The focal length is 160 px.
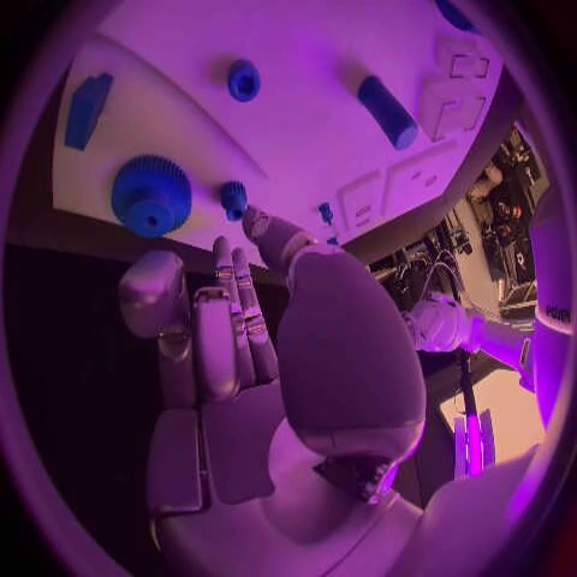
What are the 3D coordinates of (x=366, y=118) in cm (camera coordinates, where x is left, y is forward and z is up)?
(-6.2, 8.7, 10.2)

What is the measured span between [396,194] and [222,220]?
0.235m

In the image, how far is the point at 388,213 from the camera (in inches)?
9.51

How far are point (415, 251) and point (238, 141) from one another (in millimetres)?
1484

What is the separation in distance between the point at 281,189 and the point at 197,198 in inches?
3.00

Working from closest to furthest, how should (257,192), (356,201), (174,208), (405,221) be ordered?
(174,208)
(257,192)
(356,201)
(405,221)

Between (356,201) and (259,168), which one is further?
(356,201)

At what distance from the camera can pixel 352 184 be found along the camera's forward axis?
157mm

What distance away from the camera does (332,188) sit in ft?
0.523

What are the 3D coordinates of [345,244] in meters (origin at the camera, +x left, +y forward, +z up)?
(-0.131, 0.326, 0.074)

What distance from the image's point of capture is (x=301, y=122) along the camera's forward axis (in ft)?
0.279

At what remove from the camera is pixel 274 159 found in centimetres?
10.8

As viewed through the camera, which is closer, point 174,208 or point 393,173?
point 174,208

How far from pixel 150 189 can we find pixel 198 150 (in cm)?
3.7

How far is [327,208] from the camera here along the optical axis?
7.15 inches

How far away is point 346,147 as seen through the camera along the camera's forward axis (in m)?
0.110

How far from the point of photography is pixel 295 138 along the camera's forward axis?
9.6 centimetres

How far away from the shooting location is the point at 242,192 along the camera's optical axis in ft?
0.397

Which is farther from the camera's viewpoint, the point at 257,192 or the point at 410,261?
the point at 410,261

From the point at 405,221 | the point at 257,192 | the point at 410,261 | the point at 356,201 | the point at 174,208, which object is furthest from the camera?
the point at 410,261

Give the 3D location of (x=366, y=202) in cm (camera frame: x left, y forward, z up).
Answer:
(-11.0, 18.9, 9.2)

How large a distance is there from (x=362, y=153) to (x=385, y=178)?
2.48 inches

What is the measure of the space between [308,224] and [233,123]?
15.4 centimetres
